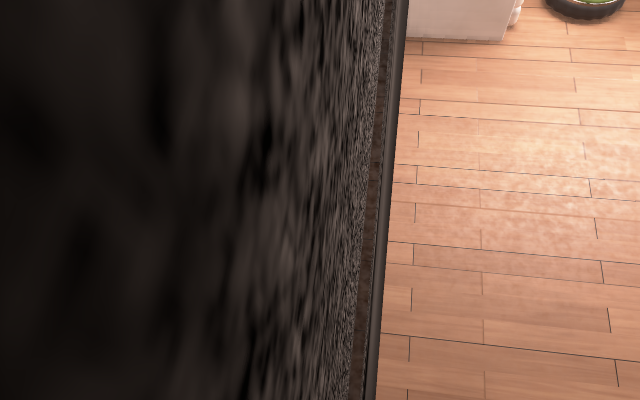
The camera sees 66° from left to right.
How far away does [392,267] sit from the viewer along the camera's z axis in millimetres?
2724

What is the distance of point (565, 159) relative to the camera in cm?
297.6

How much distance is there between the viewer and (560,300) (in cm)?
258.2

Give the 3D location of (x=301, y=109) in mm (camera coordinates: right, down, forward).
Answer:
(-13, -66, 357)

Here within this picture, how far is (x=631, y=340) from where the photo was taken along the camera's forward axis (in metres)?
2.467

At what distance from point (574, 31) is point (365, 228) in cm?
212.2

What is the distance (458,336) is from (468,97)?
1572mm

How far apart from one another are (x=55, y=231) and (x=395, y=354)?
257.4 centimetres

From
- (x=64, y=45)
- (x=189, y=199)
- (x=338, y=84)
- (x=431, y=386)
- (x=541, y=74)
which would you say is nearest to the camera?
(x=64, y=45)

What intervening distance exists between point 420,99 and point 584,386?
1.898 meters

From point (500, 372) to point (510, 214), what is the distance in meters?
0.889

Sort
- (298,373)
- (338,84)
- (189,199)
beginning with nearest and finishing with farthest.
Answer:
(189,199) < (298,373) < (338,84)

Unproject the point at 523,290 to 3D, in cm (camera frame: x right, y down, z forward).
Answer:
(108.3, 48.2, 261.9)

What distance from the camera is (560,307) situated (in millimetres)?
2565

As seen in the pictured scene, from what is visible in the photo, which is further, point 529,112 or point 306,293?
point 529,112

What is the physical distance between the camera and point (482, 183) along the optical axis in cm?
293.5

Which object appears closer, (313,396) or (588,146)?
(313,396)

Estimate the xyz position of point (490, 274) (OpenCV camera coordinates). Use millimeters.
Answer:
(926, 405, 2671)

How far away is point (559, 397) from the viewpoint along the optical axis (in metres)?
2.366

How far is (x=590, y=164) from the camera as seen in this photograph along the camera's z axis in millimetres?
2950

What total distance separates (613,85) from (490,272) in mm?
1603

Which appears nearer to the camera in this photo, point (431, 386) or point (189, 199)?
point (189, 199)

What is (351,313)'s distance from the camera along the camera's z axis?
190.9 cm
